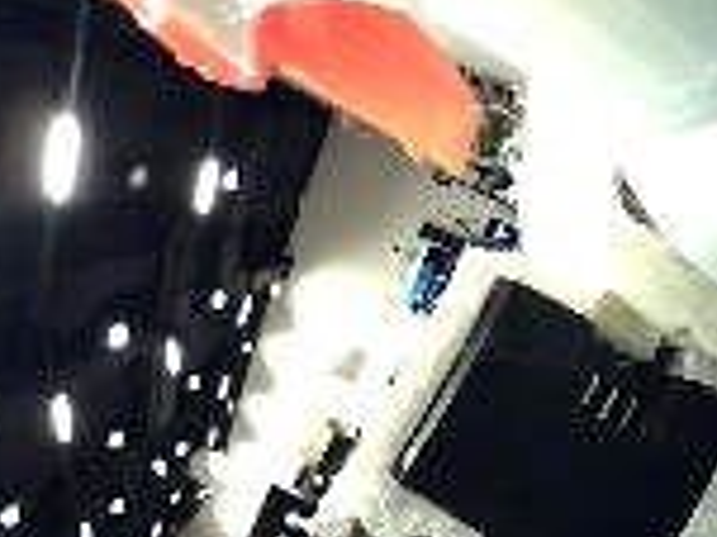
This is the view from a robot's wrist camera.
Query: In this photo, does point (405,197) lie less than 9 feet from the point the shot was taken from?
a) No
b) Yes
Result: a)
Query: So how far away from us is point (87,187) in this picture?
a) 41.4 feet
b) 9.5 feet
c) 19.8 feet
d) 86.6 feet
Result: b)
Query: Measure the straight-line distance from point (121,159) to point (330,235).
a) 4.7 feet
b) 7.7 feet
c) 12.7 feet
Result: c)
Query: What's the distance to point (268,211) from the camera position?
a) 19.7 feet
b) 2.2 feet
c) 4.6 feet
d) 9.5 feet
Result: a)
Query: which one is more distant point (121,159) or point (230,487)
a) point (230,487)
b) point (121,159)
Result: a)
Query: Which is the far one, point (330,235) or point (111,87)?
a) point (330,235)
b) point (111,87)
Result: a)
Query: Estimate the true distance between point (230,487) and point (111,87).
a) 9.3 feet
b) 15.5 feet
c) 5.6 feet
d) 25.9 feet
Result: d)
